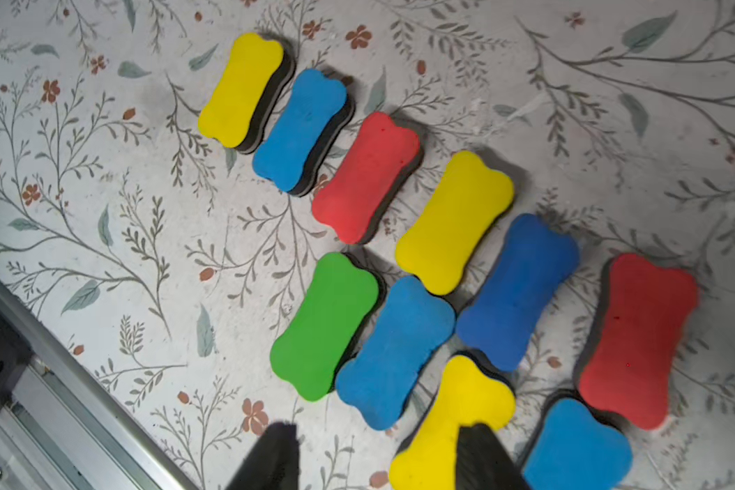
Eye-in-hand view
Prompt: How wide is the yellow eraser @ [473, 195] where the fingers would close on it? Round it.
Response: Roughly 3 centimeters.

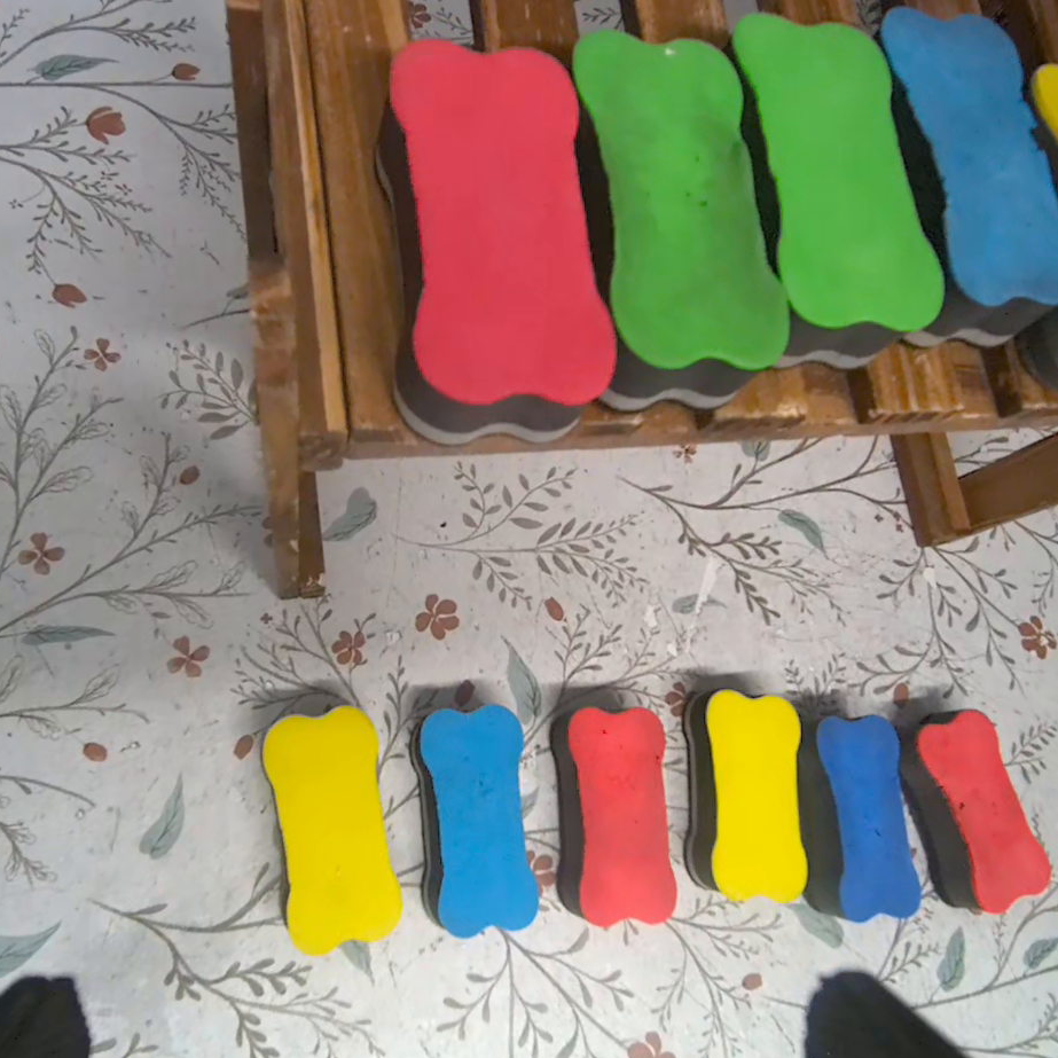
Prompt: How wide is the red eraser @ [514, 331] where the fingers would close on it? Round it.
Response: Roughly 3 centimeters.

